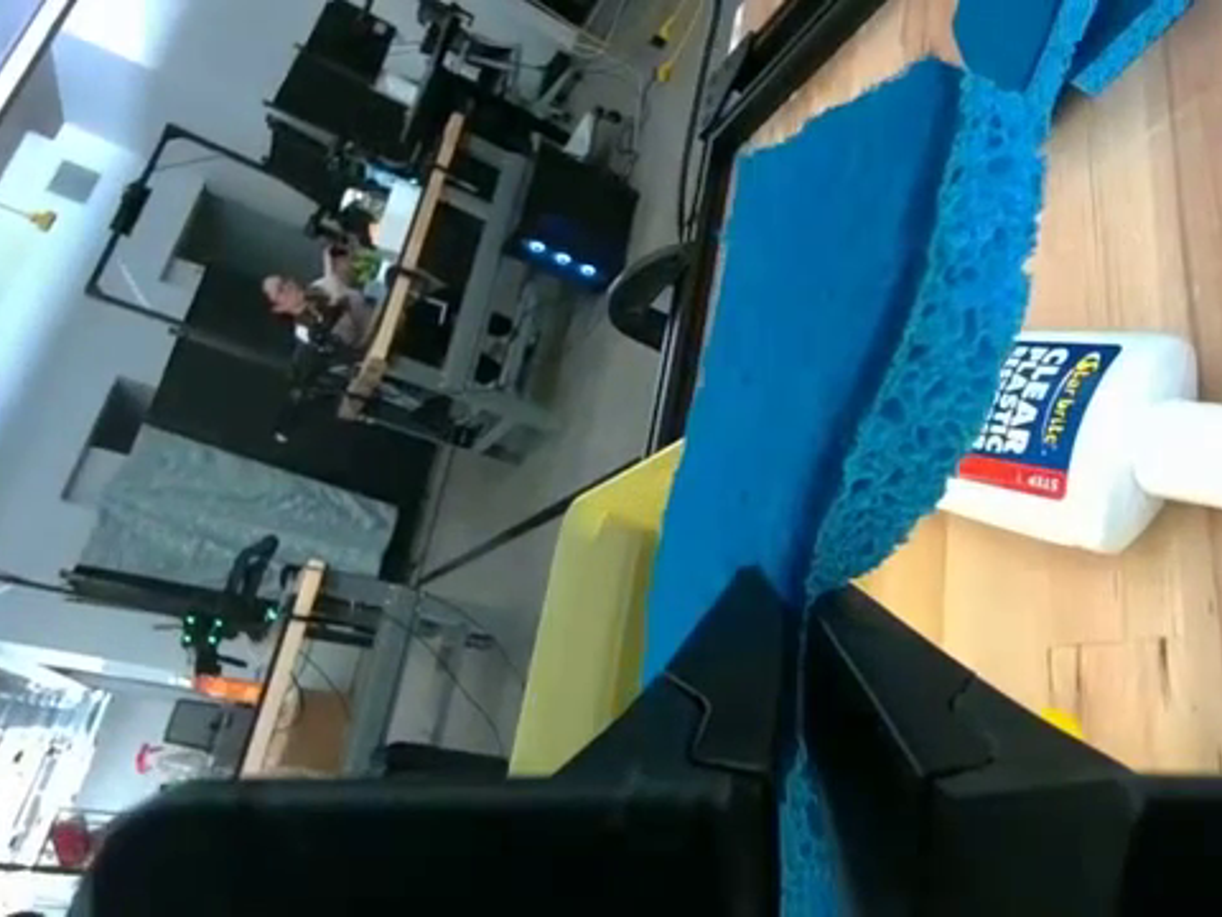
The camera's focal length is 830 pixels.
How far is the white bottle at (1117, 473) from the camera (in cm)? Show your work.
Physical size ≈ 6.3 cm
Opposite edges: (1101, 552), (1146, 335)
Apparent size = sqrt((1146 - 1101)^2 + (552 - 335)^2) = 222 px
Depth = focal length * physical size / apparent size = 830 * 6.3 / 222 = 23.6 cm
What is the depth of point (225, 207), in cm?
378.3
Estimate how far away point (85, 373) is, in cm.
357.1
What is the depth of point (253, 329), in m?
3.75
